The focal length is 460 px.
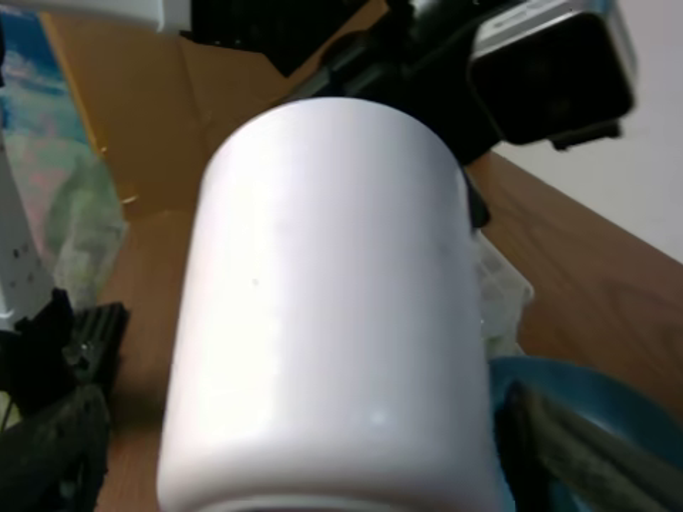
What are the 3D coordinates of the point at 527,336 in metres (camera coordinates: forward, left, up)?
(0.536, -0.205, -0.089)

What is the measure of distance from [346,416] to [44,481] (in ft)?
0.16

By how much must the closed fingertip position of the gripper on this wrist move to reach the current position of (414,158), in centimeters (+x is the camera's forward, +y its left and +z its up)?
(0.3, -2.5, 5.4)

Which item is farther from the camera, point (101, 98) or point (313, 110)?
point (101, 98)

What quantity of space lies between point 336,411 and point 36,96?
1.00m

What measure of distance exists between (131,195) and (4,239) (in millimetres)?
613

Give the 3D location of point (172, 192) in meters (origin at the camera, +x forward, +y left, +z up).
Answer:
(0.951, 0.359, 0.135)

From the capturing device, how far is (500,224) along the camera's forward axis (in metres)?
0.76

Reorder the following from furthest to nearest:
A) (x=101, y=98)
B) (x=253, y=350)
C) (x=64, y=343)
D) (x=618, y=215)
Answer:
(x=101, y=98), (x=618, y=215), (x=64, y=343), (x=253, y=350)

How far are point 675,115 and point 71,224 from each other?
1041 millimetres

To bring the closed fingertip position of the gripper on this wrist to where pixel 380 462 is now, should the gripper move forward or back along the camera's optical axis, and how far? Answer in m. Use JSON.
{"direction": "back", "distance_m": 0.028}

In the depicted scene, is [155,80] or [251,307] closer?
[251,307]

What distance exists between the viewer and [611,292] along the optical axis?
0.58m

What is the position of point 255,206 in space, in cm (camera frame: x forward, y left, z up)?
(8.5, 1.6, 0.9)

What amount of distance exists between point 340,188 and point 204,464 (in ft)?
0.17

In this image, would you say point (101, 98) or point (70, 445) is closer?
point (70, 445)

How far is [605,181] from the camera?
717 millimetres

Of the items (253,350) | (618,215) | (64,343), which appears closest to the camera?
(253,350)

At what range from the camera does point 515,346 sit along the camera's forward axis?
0.51 meters

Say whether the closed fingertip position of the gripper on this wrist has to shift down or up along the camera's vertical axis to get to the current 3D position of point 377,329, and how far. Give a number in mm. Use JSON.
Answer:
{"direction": "up", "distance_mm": 23}

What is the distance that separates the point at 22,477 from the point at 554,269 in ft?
2.17

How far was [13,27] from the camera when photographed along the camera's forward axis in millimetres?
754

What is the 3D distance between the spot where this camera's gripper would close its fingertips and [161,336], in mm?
570

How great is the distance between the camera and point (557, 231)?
0.72m

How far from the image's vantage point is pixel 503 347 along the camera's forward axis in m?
0.47

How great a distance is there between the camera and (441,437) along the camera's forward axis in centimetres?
7.1

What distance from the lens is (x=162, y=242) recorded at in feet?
2.77
